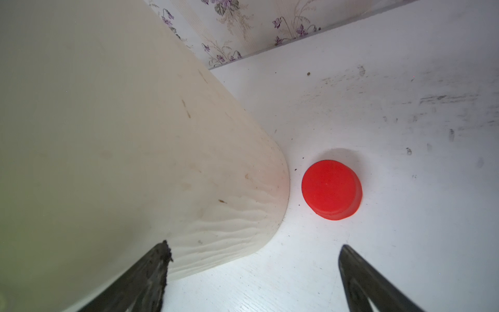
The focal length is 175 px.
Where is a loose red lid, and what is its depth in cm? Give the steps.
Pixel: (331, 189)
Edge pixels: (318, 214), (346, 165)
Apparent span = √((346 - 318)² + (214 - 165)²) = 56 px
Physical span ≈ 6.5 cm
Depth = focal length · physical span / apparent span = 175 · 6.5 / 56 = 20.3 cm
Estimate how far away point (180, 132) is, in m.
0.107
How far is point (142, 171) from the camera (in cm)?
9.0
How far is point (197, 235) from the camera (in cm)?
13.3
